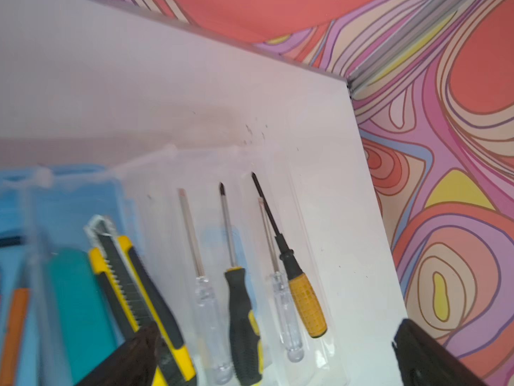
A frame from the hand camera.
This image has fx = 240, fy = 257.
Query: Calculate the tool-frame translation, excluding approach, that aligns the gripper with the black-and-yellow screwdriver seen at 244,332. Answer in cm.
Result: In the tool frame, pointing the fingers straight at the black-and-yellow screwdriver seen at 244,332 calls for a shift of 2.4 centimetres left and 8.1 centimetres down.
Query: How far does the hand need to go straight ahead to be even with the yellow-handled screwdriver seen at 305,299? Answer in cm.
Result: The axial distance from the jaws to the yellow-handled screwdriver seen at 305,299 is 10.1 centimetres.
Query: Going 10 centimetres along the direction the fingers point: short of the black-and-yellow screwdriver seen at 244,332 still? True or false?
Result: False
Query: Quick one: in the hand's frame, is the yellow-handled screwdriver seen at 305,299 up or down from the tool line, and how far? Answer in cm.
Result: The TCP, moving up or down in the end effector's frame to center on the yellow-handled screwdriver seen at 305,299, needs to go 9.2 centimetres down.
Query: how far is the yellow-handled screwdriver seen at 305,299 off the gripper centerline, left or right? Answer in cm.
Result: The arm's lateral step to align the jaws with the yellow-handled screwdriver seen at 305,299 is 3.0 centimetres right.
